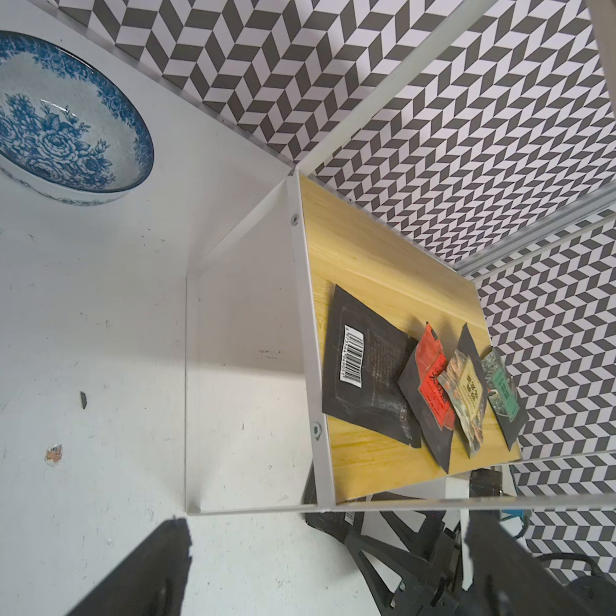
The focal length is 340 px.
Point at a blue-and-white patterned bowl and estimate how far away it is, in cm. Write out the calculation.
Location: (56, 122)
Opposite edges: (8, 175), (83, 61)
Span in pixels = sqrt((83 - 8)**2 + (175 - 61)**2) = 136 px
Actual span ~ 10.3 cm
Depth = focal length * actual span / span in pixels = 340 * 10.3 / 136 = 25.8 cm
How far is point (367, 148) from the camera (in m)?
0.536
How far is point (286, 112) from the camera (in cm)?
46.4
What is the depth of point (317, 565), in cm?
35.3
